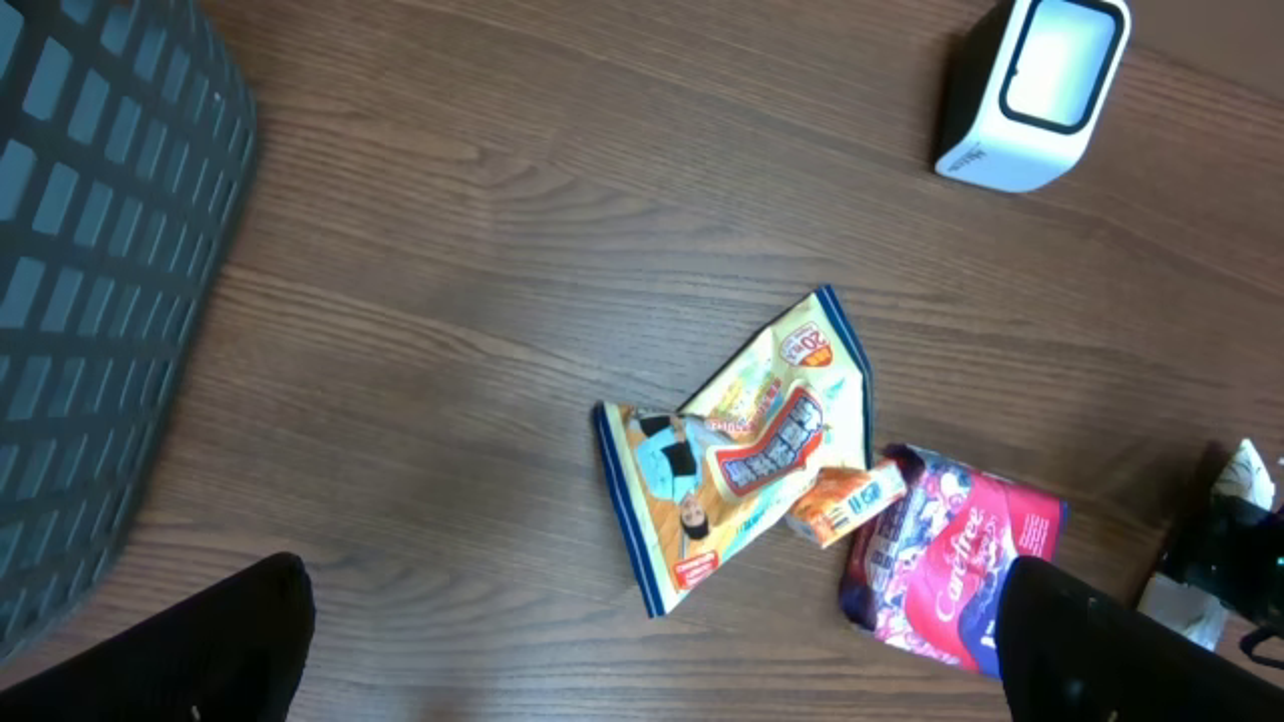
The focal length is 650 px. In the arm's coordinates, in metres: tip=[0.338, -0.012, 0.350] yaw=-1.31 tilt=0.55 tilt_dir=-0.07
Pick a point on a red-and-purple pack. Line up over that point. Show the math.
Red-and-purple pack: pixel (943, 544)
Where the gripper would land: (540, 439)
Offset right in the picture ≈ 0.268 m
Offset up in the picture ≈ -0.067 m
Picture right, in the arm's axes = (cos(yaw), sin(yaw)) = (cos(-1.31), sin(-1.31)) = (0.258, -0.966)
Picture up, in the arm's axes = (-sin(yaw), cos(yaw)) = (0.966, 0.258)
Move = offset right × picture right + offset up × picture up = 0.268 × (0.258, -0.966) + (-0.067) × (0.966, 0.258) = (0.004, -0.276) m
New position = tip + move = (0.338, -0.012) + (0.004, -0.276) = (0.342, -0.288) m
Distance to move = √(0.004² + (-0.276)²) = 0.276 m
Lined up already (within 0.02 m)? 0.276 ≥ 0.02, so no
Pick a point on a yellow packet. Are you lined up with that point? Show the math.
Yellow packet: pixel (711, 464)
Where the gripper would land: (540, 439)
Offset right in the picture ≈ 0.106 m
Offset up in the picture ≈ -0.013 m
Picture right, in the arm's axes = (cos(yaw), sin(yaw)) = (cos(-1.31), sin(-1.31)) = (0.258, -0.966)
Picture up, in the arm's axes = (-sin(yaw), cos(yaw)) = (0.966, 0.258)
Move = offset right × picture right + offset up × picture up = 0.106 × (0.258, -0.966) + (-0.013) × (0.966, 0.258) = (0.015, -0.106) m
New position = tip + move = (0.338, -0.012) + (0.015, -0.106) = (0.353, -0.118) m
Distance to move = √(0.015² + (-0.106)²) = 0.107 m
Lined up (within 0.02 m)? 0.107 ≥ 0.02, so no
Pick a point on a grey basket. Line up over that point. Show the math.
Grey basket: pixel (127, 103)
Where the gripper would land: (540, 439)
Offset right in the picture ≈ -0.183 m
Offset up in the picture ≈ 0.150 m
Picture right, in the arm's axes = (cos(yaw), sin(yaw)) = (cos(-1.31), sin(-1.31)) = (0.258, -0.966)
Picture up, in the arm's axes = (-sin(yaw), cos(yaw)) = (0.966, 0.258)
Move = offset right × picture right + offset up × picture up = -0.183 × (0.258, -0.966) + 0.150 × (0.966, 0.258) = (0.098, 0.215) m
New position = tip + move = (0.338, -0.012) + (0.098, 0.215) = (0.436, 0.203) m
Distance to move = √(0.098² + 0.215²) = 0.236 m
Lined up already (within 0.02 m)? 0.236 ≥ 0.02, so no
